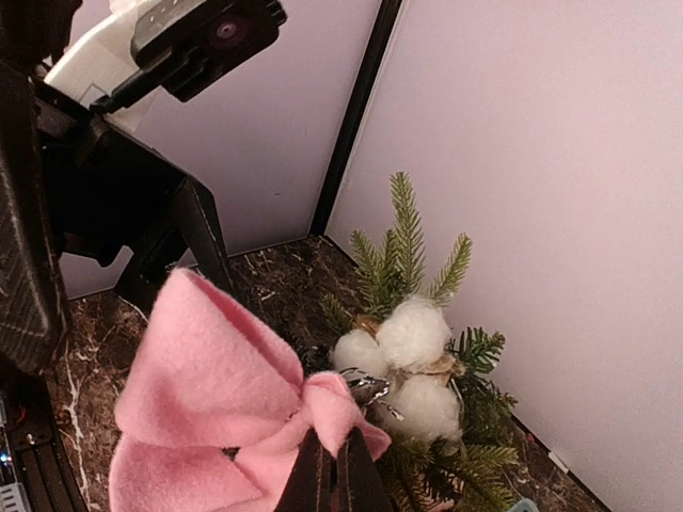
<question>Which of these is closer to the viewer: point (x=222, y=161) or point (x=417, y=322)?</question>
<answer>That would be point (x=417, y=322).</answer>
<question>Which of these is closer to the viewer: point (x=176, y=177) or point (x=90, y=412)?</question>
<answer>That would be point (x=176, y=177).</answer>
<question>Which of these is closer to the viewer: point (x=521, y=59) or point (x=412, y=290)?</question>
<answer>That would be point (x=412, y=290).</answer>
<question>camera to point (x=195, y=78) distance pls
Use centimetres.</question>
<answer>About 12.0cm from the camera.</answer>
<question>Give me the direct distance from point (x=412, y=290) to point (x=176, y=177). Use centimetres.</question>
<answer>Roughly 16.9cm in a straight line.</answer>
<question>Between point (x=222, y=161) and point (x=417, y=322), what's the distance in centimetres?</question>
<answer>Around 60.9cm.</answer>
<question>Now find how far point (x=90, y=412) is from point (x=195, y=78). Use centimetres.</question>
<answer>roughly 52.0cm</answer>
